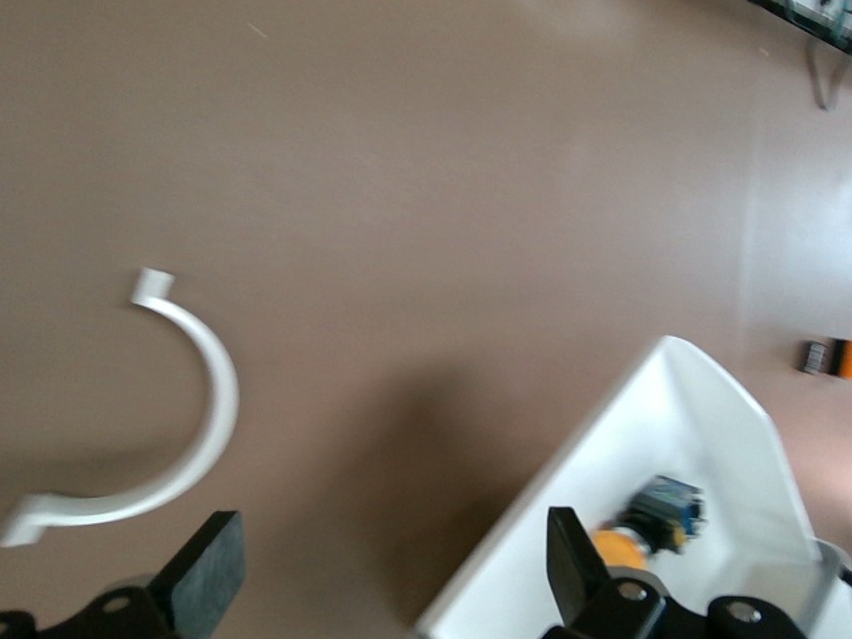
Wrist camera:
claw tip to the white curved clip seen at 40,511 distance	30.8 centimetres
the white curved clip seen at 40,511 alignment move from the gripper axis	24.7 centimetres to the left, then 7.6 centimetres down
